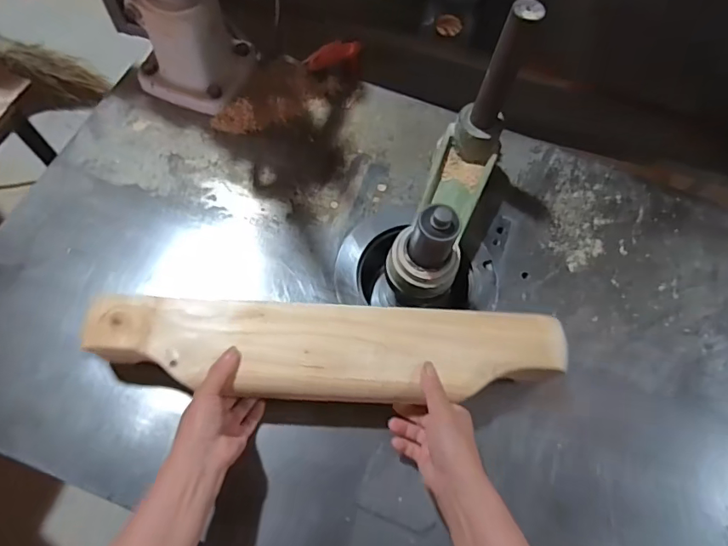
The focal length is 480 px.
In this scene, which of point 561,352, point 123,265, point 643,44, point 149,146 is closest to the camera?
point 561,352

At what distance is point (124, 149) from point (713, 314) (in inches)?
33.16

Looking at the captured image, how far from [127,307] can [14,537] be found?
4.466ft

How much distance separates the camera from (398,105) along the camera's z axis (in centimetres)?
75.2

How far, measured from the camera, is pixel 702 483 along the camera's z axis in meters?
0.552

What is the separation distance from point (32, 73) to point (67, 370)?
1.362 meters

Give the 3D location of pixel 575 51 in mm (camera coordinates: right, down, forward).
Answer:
(538, -564, 1218)

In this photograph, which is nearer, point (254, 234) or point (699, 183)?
point (254, 234)

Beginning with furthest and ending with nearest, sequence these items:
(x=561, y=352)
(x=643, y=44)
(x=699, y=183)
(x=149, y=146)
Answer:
(x=643, y=44) → (x=699, y=183) → (x=149, y=146) → (x=561, y=352)

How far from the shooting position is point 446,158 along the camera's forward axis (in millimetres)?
653

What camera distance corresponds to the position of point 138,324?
504 millimetres

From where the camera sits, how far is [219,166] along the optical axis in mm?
688

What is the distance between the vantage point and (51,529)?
1136mm

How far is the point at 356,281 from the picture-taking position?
63.5cm

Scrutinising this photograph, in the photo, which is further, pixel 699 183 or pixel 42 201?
pixel 699 183

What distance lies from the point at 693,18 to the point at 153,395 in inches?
46.04

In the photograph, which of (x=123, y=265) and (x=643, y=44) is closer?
(x=123, y=265)

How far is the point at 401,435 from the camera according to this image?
527 mm

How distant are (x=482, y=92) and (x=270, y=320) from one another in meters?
0.368

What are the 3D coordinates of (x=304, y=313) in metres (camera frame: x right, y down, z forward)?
(-0.064, 0.044, 0.520)

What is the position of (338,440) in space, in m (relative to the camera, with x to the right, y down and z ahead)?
(-0.029, 0.189, 0.538)

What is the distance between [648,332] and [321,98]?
0.574 metres

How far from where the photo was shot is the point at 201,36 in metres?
0.654
